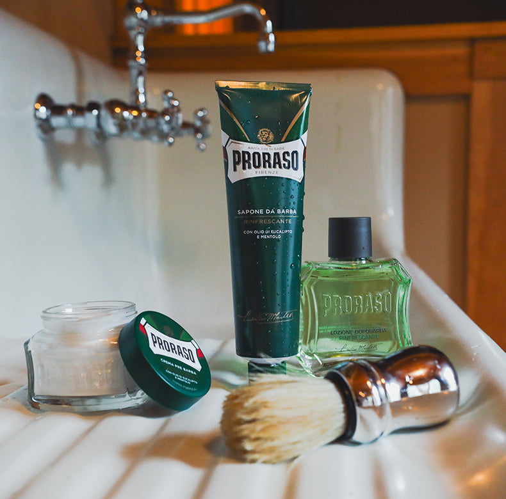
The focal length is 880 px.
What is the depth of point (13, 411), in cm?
45.2
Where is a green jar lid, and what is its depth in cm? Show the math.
Pixel: (164, 360)
Endpoints: (131, 320), (196, 401)
Span in pixels = √((196 - 131)² + (401 - 320)²) = 104 px
Physical span ≈ 5.3 cm
Distance from the camera = focal length × physical span / span in pixels = 880 × 5.3 / 104 = 44.8 cm
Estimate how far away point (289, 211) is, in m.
0.500
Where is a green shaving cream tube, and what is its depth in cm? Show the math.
Pixel: (264, 210)
Endpoints: (262, 83), (268, 361)
Span in pixels = √((268 - 262)² + (361 - 83)²) = 278 px
Physical span ≈ 15.8 cm
Distance from the camera = focal length × physical span / span in pixels = 880 × 15.8 / 278 = 50.0 cm
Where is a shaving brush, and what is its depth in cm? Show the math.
Pixel: (339, 405)
Endpoints: (222, 430), (457, 380)
Span in pixels = √((457 - 222)² + (430 - 380)²) = 240 px
Physical span ≈ 11.1 cm
Distance from the camera = focal length × physical span / span in pixels = 880 × 11.1 / 240 = 40.7 cm
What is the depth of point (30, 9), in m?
0.697
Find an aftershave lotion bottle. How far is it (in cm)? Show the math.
Pixel: (351, 300)
Endpoints: (344, 359), (363, 217)
Span in pixels = √((363 - 344)² + (359 - 217)²) = 143 px
Physical span ≈ 8.6 cm
Distance from the camera = focal length × physical span / span in pixels = 880 × 8.6 / 143 = 52.9 cm
